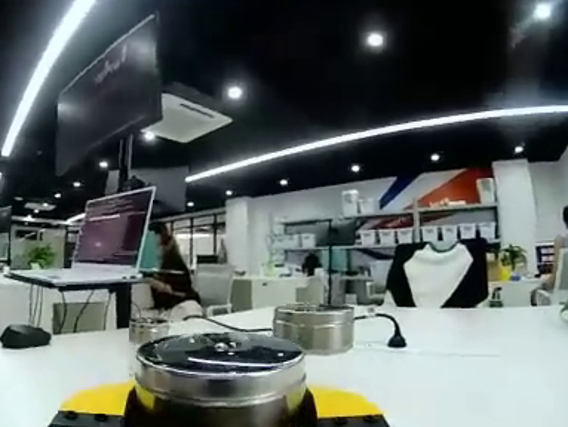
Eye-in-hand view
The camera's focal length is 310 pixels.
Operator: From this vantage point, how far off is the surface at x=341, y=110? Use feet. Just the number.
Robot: 13.0
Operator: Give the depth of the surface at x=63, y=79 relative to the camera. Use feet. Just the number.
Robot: 8.1
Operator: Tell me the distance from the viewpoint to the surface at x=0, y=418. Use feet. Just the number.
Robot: 0.5
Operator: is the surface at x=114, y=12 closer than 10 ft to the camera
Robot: Yes
